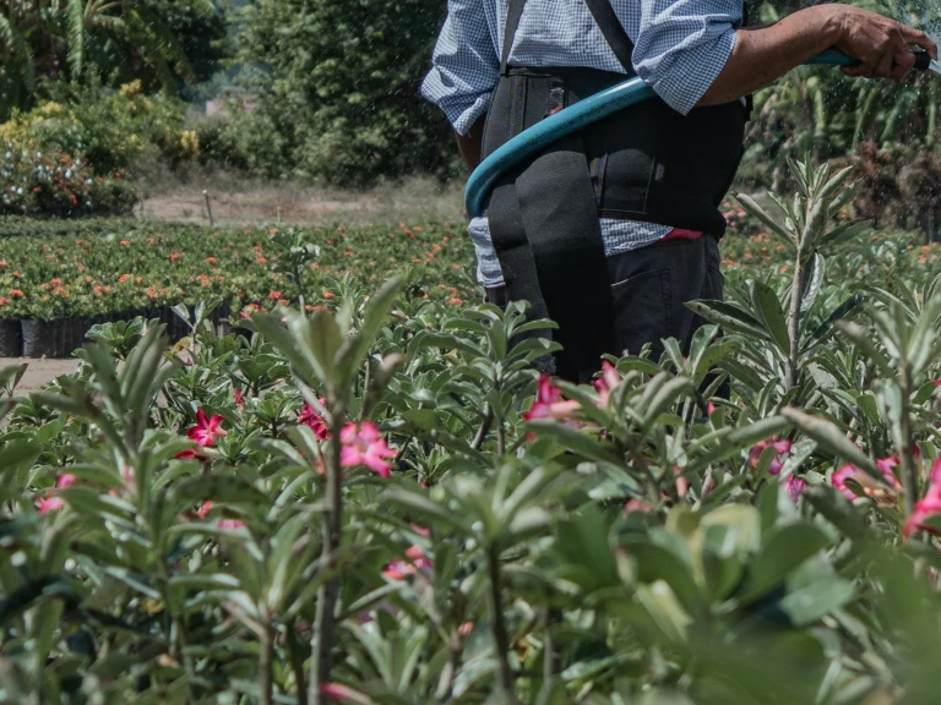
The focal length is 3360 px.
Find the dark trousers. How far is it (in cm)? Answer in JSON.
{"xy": [654, 294], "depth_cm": 449.0}
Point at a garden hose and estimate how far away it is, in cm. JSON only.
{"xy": [583, 121], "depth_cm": 445.5}
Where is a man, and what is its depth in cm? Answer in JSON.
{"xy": [629, 6], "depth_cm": 447.7}
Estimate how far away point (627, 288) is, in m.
4.485
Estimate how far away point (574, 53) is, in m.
4.515
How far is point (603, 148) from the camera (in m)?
4.482
